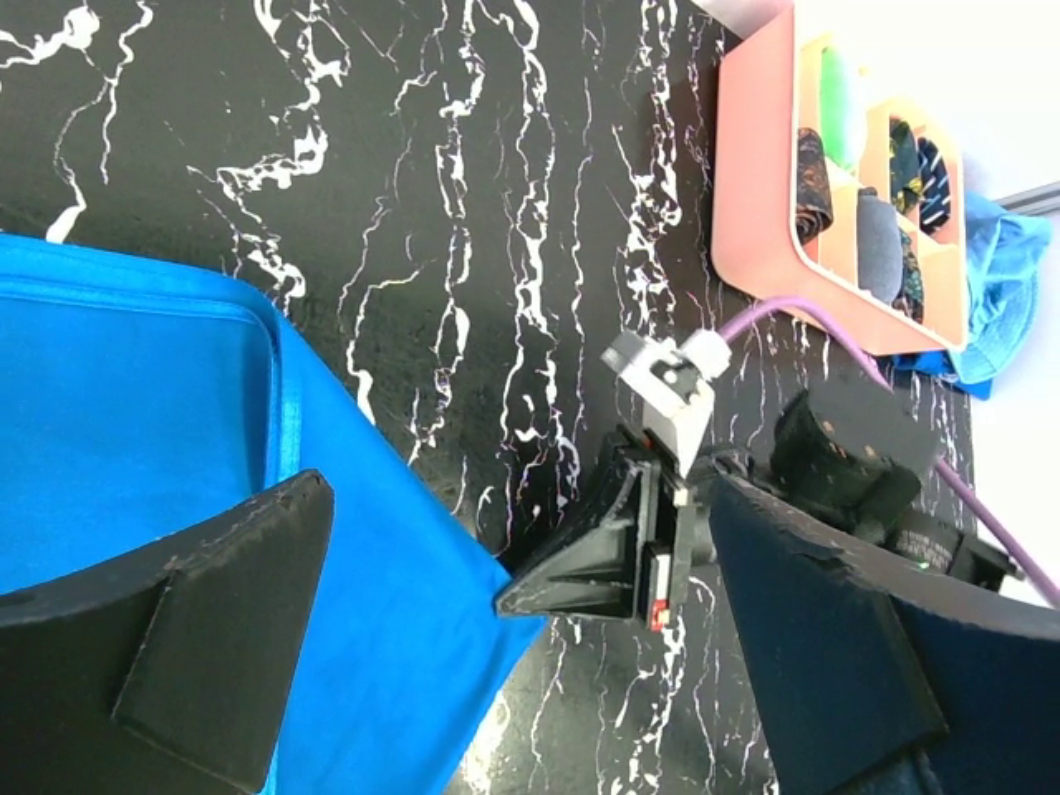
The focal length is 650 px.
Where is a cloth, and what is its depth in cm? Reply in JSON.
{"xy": [815, 216], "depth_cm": 49.3}
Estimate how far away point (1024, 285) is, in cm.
78.2
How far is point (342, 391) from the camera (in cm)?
32.9
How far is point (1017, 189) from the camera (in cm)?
83.6
